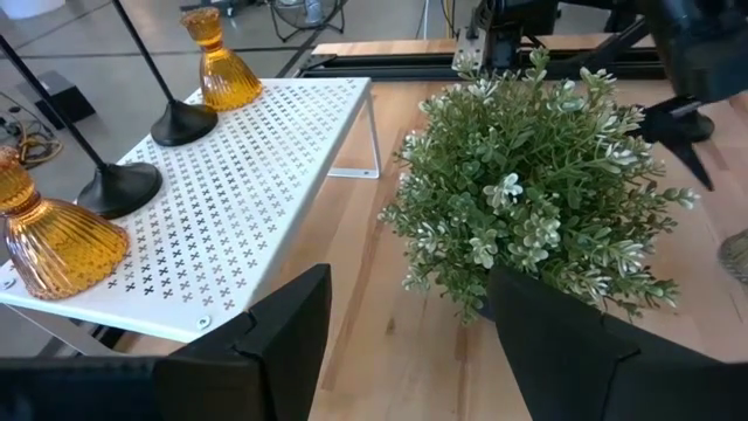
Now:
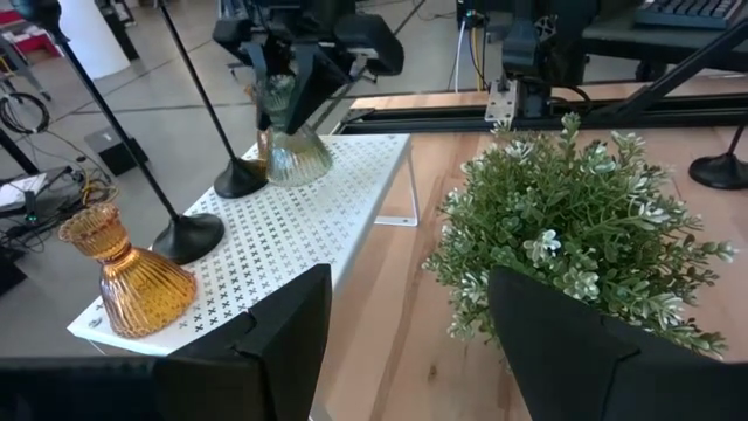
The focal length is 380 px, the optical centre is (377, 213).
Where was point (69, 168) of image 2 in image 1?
[2, 120]
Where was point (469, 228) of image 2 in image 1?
[428, 175]
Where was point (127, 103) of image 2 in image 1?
[65, 48]
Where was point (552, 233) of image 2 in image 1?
[514, 177]
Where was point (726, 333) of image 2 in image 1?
[678, 280]
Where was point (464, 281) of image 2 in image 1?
[421, 231]
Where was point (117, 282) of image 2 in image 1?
[26, 238]
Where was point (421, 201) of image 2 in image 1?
[383, 153]
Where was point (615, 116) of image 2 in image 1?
[583, 65]
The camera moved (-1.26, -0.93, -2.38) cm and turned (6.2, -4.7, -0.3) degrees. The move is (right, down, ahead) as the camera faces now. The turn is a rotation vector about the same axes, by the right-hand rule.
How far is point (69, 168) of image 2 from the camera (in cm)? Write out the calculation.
Same point in image 1: (2, 120)
Lens distortion: small
Without the rotation = (2, 120) rotated by (-6.2, 4.7, 0.3) degrees = (66, 166)
Shift in x = 66 - 69 = -3 px, too small to triangulate
Depth by eye ~ 299.2 cm
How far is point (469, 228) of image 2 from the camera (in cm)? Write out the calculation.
Same point in image 1: (428, 175)
Lens distortion: small
Without the rotation = (428, 175) rotated by (-6.2, 4.7, 0.3) degrees = (460, 216)
Shift in y = 216 - 228 = -12 px
Pixels from centre = 216 - 213 = 3 px
Depth = (focal length * move down - pixels from centre * move ahead) / shift = (380 * (-0.93) - 3 * (-2.38)) / (-12) = (-353.4 - (-7.14)) / (-12) = -346.26 / (-12) = 28.9 cm
